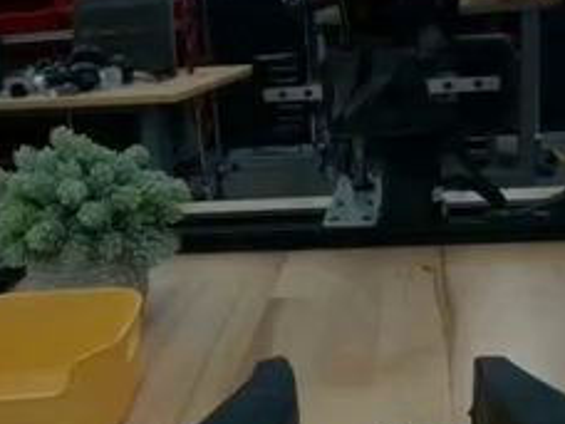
Depth reading at pixel (x=563, y=271)? (Unit: inches) Answer in JSON.
=> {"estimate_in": 25.4}
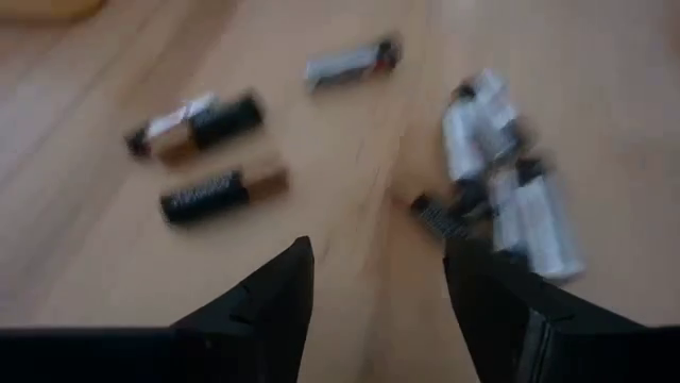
Depth reading at pixel (x=162, y=244)? (Unit: inches) Answer in JSON.
=> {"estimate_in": 5.2}
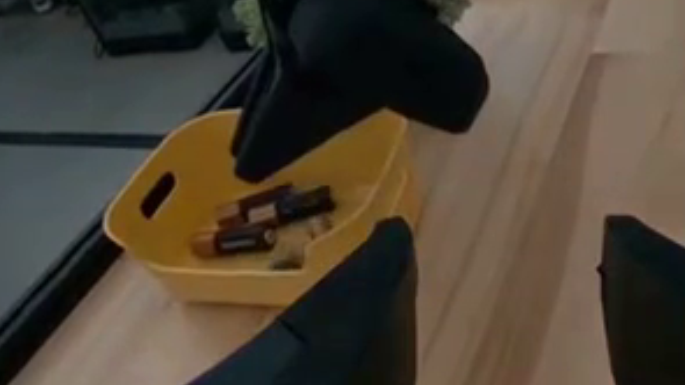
Depth reading at pixel (x=333, y=49)? (Unit: inches) Answer in JSON.
=> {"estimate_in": 8.8}
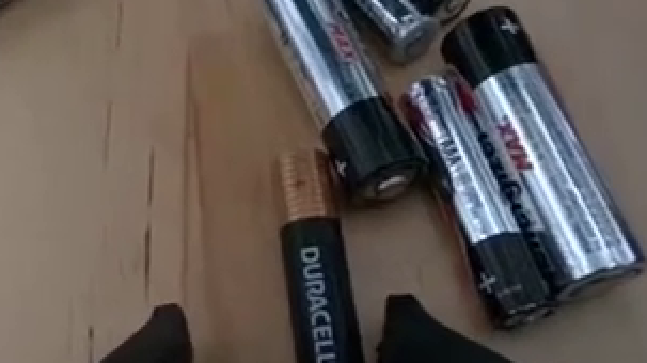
Depth reading at pixel (x=481, y=80)? (Unit: inches) Answer in JSON.
=> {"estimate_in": 4.8}
